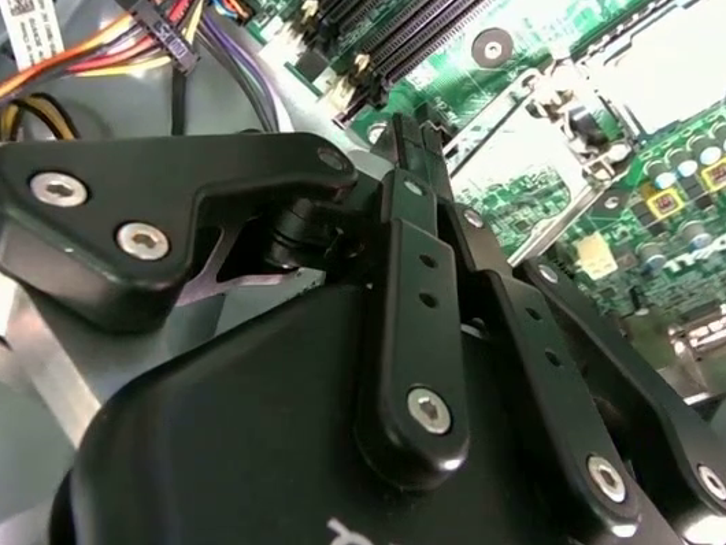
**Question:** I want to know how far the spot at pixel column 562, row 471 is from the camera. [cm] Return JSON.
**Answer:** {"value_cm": 7.3}

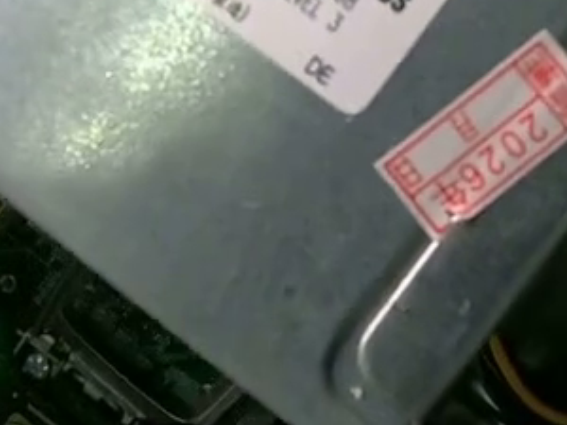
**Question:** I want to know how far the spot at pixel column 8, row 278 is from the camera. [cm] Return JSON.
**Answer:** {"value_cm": 19.8}

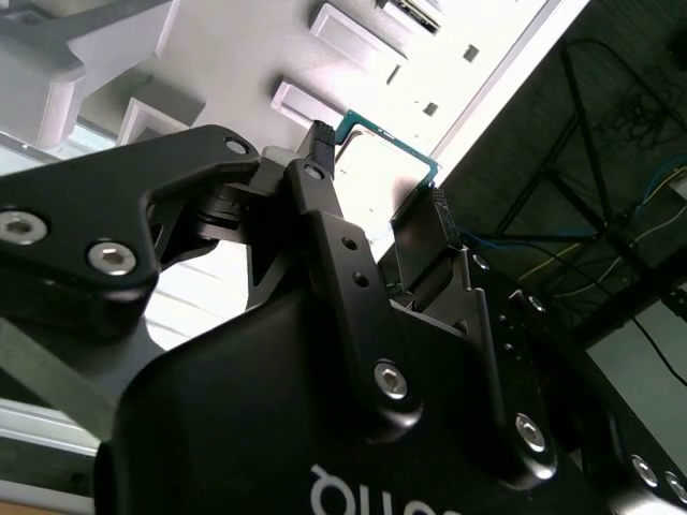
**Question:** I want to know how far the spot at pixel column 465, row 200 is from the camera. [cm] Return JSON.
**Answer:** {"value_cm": 127.5}

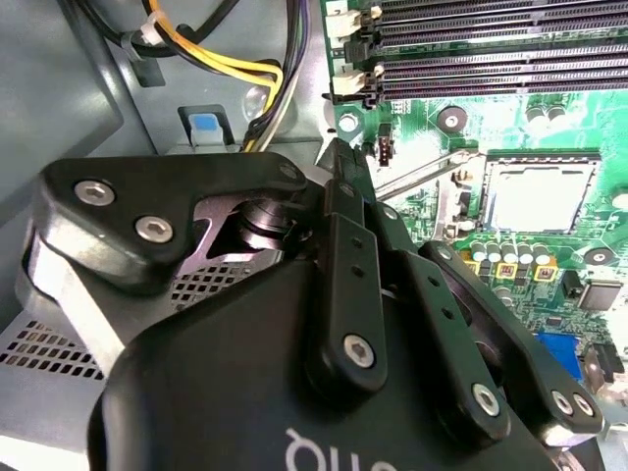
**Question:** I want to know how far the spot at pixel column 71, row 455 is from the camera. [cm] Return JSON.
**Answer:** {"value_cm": 9.5}

